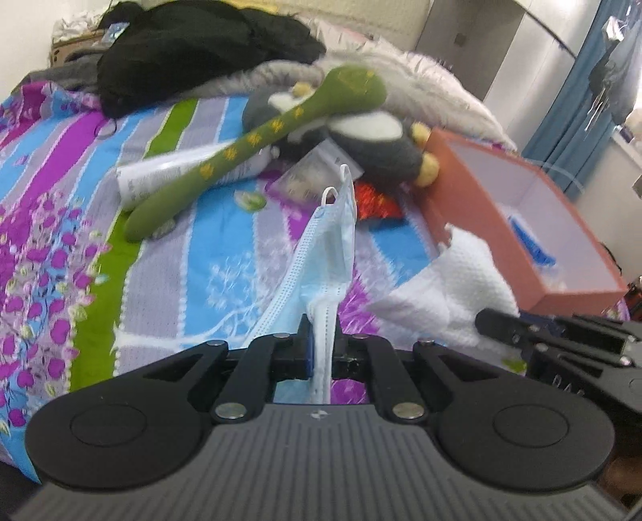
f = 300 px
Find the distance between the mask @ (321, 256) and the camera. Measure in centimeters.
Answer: Approximately 15.7 centimeters.
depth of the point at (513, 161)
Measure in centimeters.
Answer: Approximately 50.4 centimeters.
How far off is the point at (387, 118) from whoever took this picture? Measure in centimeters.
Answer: Approximately 45.4 centimeters.
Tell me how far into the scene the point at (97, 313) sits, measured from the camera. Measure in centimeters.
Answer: Approximately 21.7 centimeters.
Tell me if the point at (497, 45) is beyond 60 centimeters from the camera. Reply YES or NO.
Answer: YES.
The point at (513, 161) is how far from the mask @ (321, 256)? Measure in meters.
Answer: Approximately 0.559 meters.
